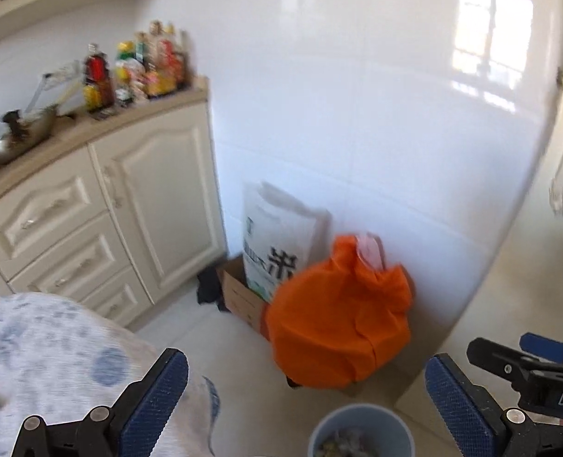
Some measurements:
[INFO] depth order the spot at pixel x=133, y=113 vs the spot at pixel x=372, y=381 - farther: spot at pixel x=372, y=381
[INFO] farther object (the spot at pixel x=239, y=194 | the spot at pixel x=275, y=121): spot at pixel x=239, y=194
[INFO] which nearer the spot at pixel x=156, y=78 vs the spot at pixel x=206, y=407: spot at pixel x=206, y=407
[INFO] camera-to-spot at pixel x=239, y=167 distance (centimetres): 92.1
